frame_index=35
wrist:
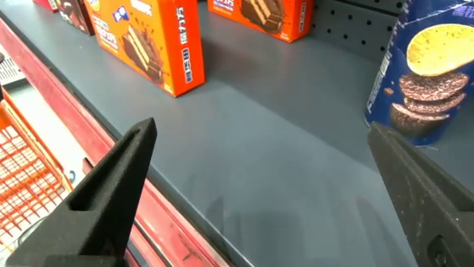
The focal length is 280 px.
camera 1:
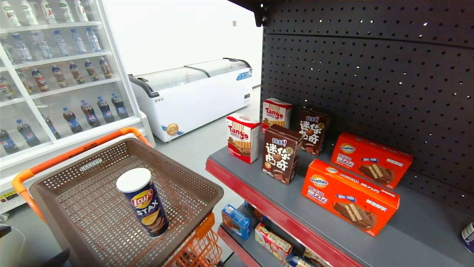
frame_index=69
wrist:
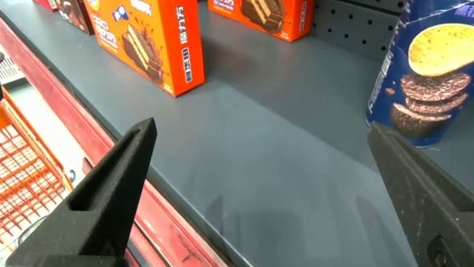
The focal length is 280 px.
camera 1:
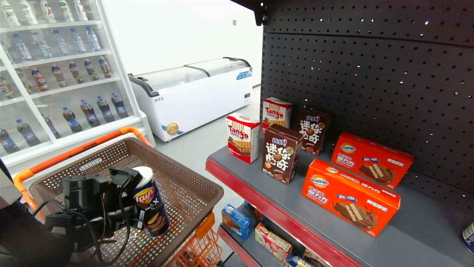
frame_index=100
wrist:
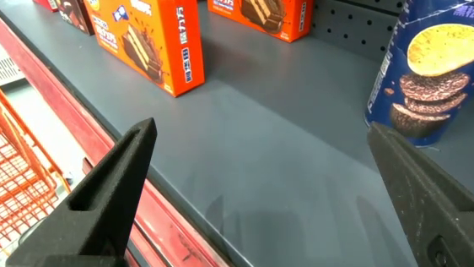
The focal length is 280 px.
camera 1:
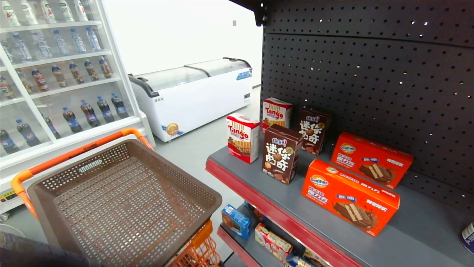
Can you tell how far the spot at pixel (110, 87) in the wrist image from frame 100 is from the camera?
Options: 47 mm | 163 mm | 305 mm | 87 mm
305 mm
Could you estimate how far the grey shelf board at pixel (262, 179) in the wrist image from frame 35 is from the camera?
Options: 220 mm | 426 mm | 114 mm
220 mm
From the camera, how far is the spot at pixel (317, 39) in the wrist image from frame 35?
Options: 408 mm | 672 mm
408 mm
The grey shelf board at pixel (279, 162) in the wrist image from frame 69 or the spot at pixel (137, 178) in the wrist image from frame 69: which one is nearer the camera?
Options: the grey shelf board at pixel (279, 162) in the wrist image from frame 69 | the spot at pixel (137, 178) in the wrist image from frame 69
the spot at pixel (137, 178) in the wrist image from frame 69
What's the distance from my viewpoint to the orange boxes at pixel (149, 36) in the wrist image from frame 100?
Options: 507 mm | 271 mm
271 mm
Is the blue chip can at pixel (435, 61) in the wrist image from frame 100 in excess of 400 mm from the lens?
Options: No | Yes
No
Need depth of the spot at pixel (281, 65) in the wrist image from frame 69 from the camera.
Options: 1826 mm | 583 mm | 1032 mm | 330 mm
330 mm
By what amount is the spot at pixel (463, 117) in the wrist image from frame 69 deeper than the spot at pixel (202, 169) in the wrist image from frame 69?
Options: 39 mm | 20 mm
39 mm
